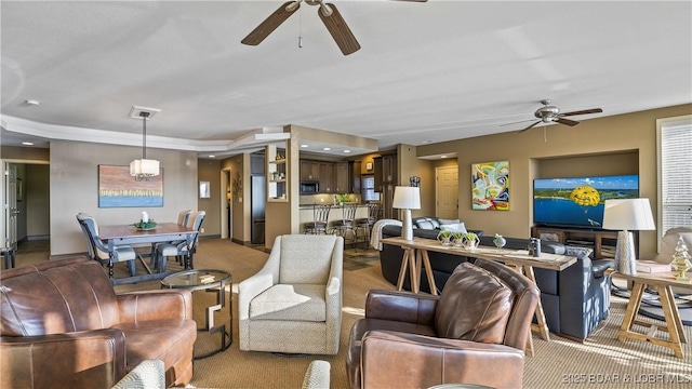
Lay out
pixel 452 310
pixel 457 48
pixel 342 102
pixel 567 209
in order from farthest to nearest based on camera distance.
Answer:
pixel 567 209
pixel 342 102
pixel 457 48
pixel 452 310

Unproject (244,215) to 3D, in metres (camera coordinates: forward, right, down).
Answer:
(7.87, -2.47, 0.52)

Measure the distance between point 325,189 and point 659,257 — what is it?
718 cm

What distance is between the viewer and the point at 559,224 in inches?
240

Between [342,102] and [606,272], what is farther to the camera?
[342,102]

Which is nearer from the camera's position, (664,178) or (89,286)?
(89,286)

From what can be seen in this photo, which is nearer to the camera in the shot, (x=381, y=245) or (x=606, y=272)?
(x=606, y=272)

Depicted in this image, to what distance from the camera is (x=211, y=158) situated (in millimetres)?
8836

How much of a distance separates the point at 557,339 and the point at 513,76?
8.61 feet

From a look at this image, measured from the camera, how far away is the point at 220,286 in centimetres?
259

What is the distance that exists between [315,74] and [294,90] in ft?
1.92

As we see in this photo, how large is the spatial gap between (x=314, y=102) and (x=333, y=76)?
100cm

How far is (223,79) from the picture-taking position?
11.5ft

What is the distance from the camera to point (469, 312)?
158 centimetres

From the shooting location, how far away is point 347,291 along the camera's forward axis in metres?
4.11

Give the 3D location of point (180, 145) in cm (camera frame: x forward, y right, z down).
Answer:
(708, -365, -108)

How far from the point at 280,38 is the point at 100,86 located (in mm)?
2496

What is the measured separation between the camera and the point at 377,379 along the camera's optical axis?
1.39 m

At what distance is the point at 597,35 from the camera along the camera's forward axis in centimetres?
262

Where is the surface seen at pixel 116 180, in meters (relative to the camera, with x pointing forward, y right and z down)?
(6.65, -4.75, -0.28)

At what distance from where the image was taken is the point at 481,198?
23.2 ft

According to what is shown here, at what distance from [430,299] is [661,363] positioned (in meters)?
1.86

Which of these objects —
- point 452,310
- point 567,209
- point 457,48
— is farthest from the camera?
point 567,209
